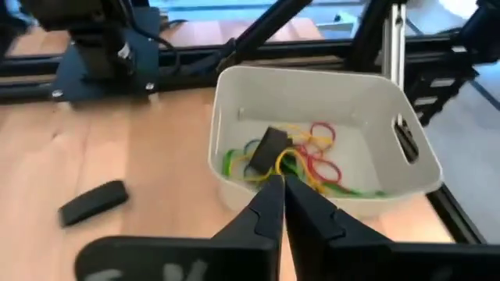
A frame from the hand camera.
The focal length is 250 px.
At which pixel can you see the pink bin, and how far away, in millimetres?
I can't find the pink bin in this picture.
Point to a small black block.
(92, 202)
